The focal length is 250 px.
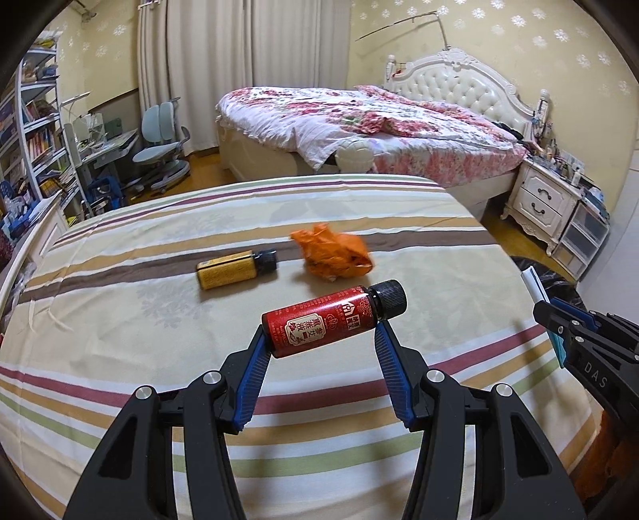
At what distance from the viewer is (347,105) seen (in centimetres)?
105.8

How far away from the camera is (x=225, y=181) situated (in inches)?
72.02

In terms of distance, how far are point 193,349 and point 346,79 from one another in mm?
3502

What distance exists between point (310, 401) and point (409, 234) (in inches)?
8.08

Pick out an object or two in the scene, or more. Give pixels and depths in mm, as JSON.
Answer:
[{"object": "striped cloth", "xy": [120, 320], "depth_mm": 167}, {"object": "yellow bottle", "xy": [236, 270], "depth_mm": 195}, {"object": "red bottle", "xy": [322, 323], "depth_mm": 108}]

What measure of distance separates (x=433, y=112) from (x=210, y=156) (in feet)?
7.386

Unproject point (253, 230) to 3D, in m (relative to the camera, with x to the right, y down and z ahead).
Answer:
(-0.076, -0.043, 0.262)

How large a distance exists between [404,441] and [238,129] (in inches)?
51.44

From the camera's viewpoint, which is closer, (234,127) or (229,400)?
(229,400)

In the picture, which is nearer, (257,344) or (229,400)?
(229,400)

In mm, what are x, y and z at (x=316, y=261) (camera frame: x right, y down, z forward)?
(-5, -6, 190)

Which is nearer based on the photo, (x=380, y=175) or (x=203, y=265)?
(x=203, y=265)

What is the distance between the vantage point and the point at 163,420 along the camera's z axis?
5.7 cm

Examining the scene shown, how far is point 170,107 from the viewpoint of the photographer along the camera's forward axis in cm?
151.0

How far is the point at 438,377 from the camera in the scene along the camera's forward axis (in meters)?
0.071

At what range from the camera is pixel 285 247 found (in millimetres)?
241

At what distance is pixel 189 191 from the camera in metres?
1.722

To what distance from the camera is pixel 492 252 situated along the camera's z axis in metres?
0.252
